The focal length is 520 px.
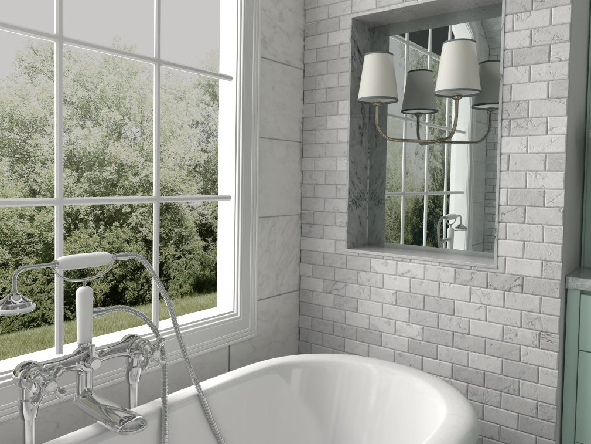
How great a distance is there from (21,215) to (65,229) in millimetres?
618

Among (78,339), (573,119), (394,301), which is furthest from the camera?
(394,301)

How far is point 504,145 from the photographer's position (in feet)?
6.60

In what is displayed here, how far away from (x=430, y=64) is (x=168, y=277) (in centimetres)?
680

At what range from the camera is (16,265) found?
21.4ft

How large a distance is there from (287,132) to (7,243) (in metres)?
5.28

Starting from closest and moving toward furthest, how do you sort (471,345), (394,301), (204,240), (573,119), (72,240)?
1. (573,119)
2. (471,345)
3. (394,301)
4. (72,240)
5. (204,240)

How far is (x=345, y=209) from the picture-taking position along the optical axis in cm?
248

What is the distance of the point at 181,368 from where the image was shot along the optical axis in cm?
209

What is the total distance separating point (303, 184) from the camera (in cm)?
263

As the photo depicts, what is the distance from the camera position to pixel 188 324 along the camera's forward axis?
83.2 inches

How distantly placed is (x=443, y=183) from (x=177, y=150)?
21.7 feet

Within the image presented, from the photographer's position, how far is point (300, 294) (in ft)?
8.77

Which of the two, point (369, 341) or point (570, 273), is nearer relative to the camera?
point (570, 273)

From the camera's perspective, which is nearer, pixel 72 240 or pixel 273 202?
pixel 273 202

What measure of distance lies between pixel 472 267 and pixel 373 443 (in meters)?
0.79

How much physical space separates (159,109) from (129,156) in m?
6.07

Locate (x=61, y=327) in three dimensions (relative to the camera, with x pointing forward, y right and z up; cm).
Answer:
(171, -76, -34)

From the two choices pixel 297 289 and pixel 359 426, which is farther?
pixel 297 289

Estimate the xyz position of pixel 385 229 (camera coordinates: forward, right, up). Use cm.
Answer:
(256, 44, -3)

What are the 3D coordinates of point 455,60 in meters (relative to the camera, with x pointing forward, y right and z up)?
(2.00, 0.62, 0.63)

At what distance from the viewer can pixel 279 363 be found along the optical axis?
6.86ft

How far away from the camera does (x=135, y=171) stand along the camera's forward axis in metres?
7.77
